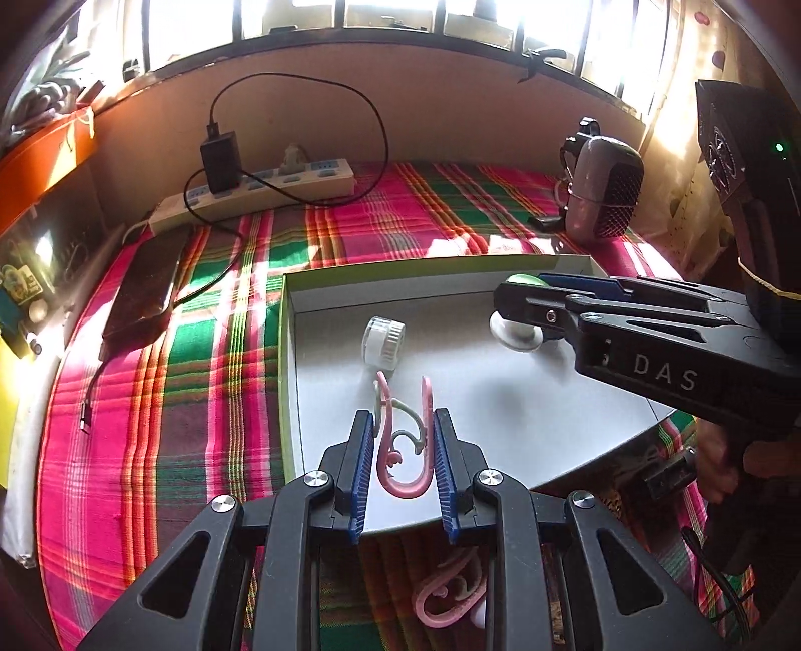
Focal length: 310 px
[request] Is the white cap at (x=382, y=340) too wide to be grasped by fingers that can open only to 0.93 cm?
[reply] Yes.
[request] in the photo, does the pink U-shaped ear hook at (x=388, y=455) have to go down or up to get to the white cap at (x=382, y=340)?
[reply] Up.
